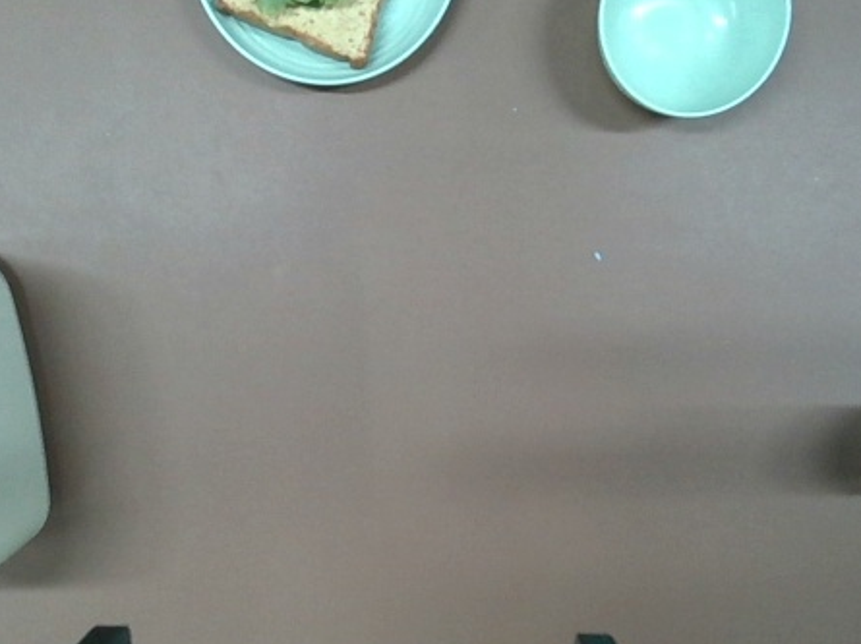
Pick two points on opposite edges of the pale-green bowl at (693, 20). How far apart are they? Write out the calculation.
True span ≈ 13.3 cm
Edges: (598, 18), (790, 18)
Span in the image = 790 − 598 = 192 px
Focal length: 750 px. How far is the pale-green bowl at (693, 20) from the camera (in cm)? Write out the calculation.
Distance = focal length × true span ÷ span in the image = 750 × 13.3 ÷ 192 = 52.0 cm
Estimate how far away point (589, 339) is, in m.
0.62
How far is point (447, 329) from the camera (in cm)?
61.4
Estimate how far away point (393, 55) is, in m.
0.56
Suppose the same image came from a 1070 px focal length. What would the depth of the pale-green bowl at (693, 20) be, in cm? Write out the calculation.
Distance = focal length × true span ÷ span in the image = 1070 × 13.3 ÷ 192 = 74.1 cm
